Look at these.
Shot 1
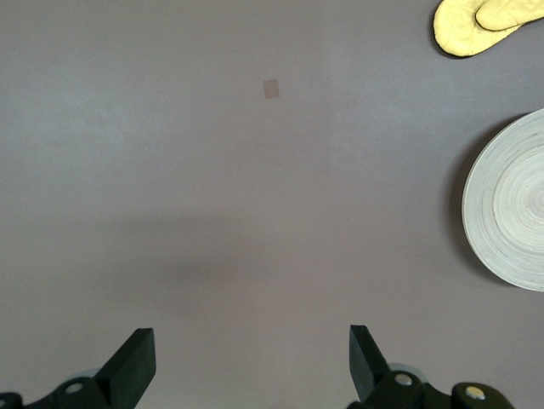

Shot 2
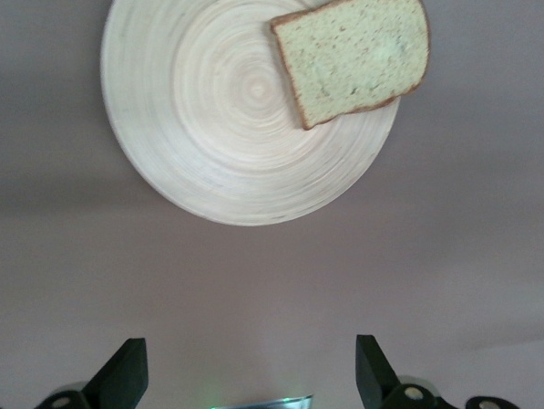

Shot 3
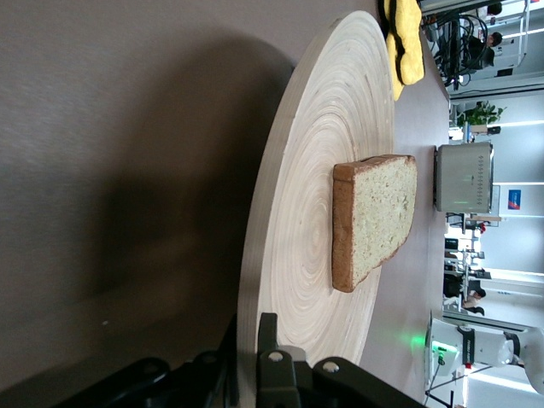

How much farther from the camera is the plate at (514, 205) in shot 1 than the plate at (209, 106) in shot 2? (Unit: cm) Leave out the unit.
15.6
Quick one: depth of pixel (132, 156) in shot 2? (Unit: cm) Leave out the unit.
36.4
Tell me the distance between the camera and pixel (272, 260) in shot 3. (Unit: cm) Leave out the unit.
19.1
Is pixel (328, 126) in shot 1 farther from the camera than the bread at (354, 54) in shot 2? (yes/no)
Yes
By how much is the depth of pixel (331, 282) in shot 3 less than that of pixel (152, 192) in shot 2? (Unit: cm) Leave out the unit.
13.2
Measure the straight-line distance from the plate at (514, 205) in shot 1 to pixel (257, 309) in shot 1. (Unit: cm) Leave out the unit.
47.3
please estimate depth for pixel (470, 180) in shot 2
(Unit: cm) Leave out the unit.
50.6
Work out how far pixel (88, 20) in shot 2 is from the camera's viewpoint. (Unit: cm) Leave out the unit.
33.5
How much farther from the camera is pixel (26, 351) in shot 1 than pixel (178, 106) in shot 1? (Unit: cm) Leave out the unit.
9.8
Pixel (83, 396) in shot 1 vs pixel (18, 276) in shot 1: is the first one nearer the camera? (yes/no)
Yes
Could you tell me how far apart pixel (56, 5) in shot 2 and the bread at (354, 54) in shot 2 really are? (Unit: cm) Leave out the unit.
28.3
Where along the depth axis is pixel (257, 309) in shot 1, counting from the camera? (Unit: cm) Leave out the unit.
61.0
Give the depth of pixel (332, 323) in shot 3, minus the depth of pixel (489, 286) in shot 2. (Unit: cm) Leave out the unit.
-33.1
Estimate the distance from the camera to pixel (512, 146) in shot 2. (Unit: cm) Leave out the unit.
49.6
